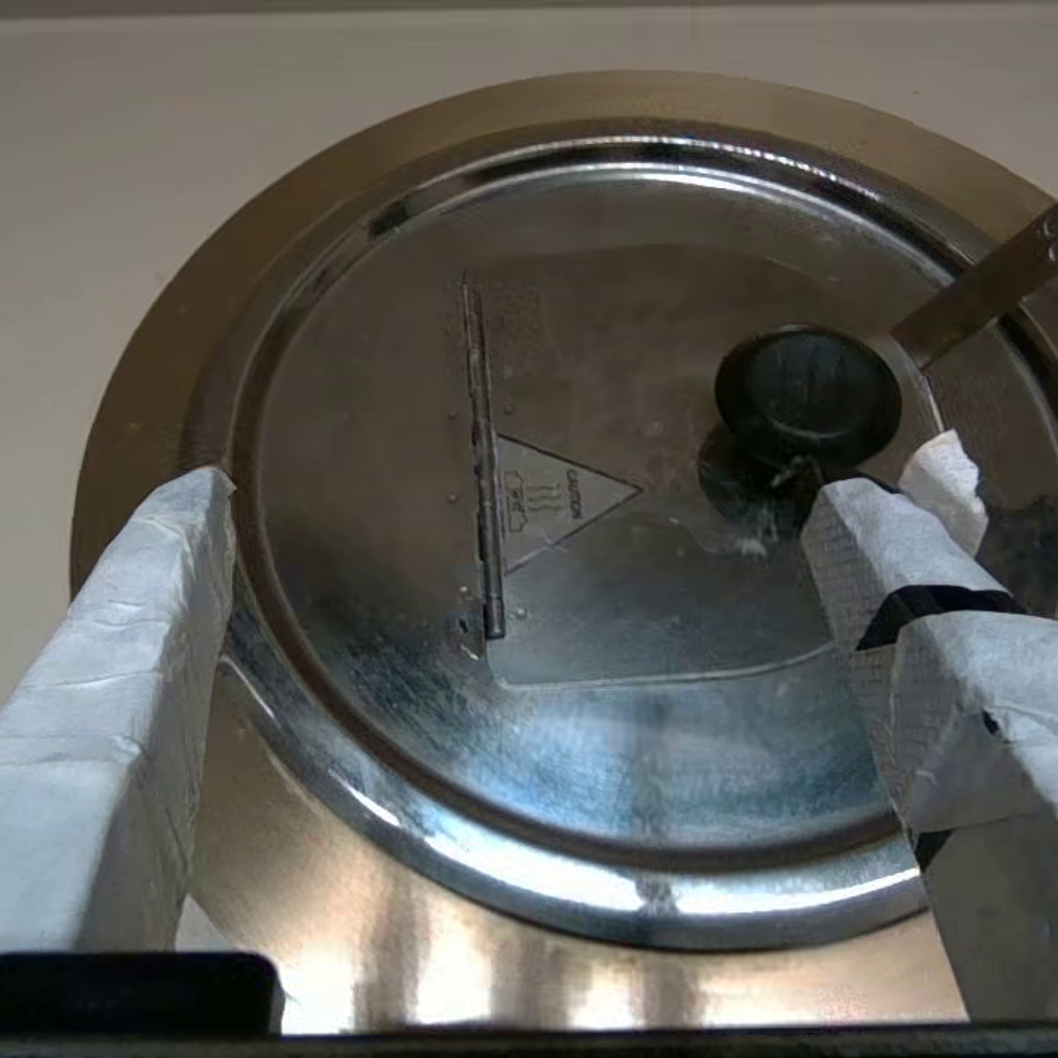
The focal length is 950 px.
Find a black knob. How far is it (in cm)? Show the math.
Position in the image: (805, 387)
Edge pixels: (714, 388), (899, 411)
Size in pixels = √((899 - 714)² + (411 - 388)²) = 186 px
True size ≈ 4.2 cm
Depth = focal length × true size / size in pixels = 950 × 4.2 / 186 = 21.5 cm
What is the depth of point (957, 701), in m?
0.084
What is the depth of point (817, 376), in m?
0.224
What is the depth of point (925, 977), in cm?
18.8
